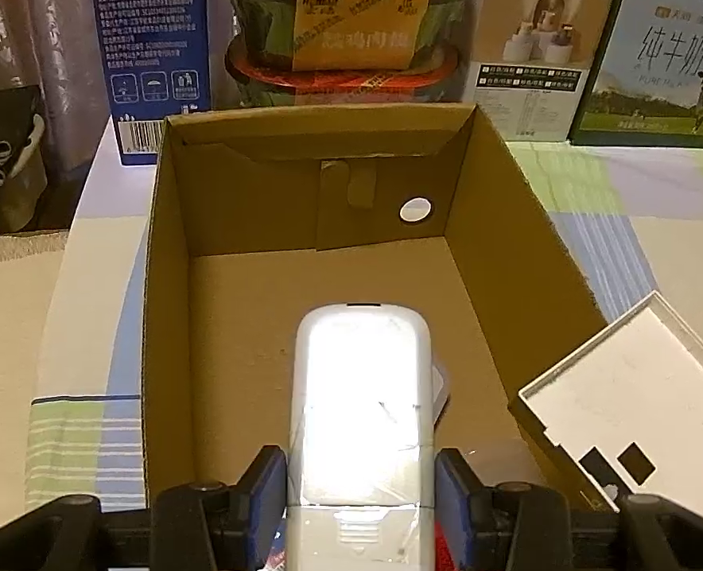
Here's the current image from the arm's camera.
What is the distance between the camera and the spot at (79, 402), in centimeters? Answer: approximately 36.1 cm
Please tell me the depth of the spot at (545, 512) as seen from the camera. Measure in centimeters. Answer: approximately 8.9 cm
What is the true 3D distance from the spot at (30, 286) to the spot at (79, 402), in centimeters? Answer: approximately 48.8 cm
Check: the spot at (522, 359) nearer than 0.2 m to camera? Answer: nope
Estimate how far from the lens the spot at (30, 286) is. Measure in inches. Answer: approximately 29.8 in
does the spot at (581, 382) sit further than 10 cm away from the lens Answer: yep
